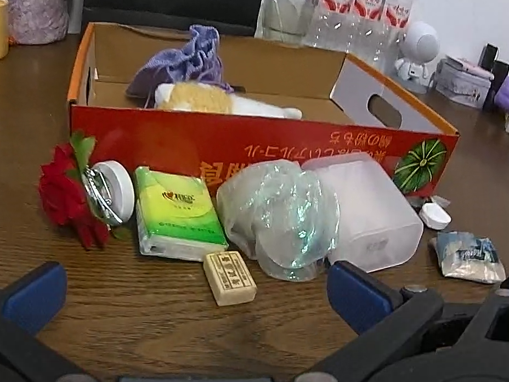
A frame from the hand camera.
Q: Bucketing x into two bins where bin 0 is the right half, which does the green tissue pack fall in, column 1 or column 0?
A: column 1
Q: Cutting away the image from the bottom up, is the purple pouch gone before the green tissue pack?
A: no
Q: If the purple pouch and the small beige tile at (230,278) were towed in a line straight toward the camera, would the purple pouch be in front?
A: no
Q: Counting pixel rows from the top of the image, which of the green tissue pack or the plush toy has the lower row index?
A: the plush toy
